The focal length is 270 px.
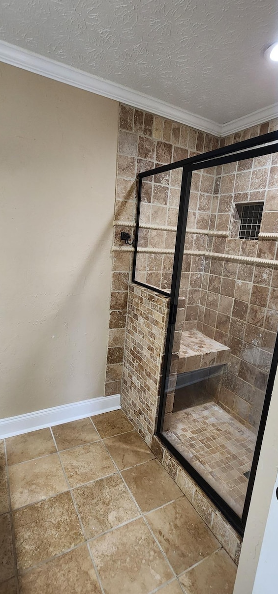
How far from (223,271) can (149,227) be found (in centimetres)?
72

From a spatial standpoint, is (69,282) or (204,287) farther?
(204,287)

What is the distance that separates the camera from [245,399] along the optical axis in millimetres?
1981

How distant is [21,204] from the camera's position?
1703 millimetres

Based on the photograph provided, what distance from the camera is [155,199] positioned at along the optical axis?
208 centimetres

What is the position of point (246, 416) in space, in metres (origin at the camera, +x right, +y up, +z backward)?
(0.72, -0.80, -1.81)

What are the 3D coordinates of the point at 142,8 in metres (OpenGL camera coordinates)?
(0.02, 1.22, -1.14)

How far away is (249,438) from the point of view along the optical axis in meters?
1.54

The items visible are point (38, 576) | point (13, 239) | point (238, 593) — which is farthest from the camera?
point (13, 239)

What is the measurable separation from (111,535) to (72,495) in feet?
1.03

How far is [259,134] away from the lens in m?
1.98

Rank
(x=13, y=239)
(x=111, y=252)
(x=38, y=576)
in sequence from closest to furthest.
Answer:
(x=38, y=576)
(x=13, y=239)
(x=111, y=252)

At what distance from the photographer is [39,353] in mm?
1965

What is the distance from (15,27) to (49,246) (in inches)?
43.3

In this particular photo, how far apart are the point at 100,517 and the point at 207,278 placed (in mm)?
1770

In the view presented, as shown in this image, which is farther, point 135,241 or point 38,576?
point 135,241

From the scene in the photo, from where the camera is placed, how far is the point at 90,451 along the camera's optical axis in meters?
1.87

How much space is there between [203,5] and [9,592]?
250 cm

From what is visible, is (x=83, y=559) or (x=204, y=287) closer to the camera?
(x=83, y=559)

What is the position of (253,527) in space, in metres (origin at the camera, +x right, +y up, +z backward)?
(0.38, -0.76, -0.90)

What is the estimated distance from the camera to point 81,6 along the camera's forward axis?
115 centimetres

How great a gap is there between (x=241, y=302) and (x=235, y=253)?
396mm

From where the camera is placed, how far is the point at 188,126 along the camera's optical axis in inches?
83.2
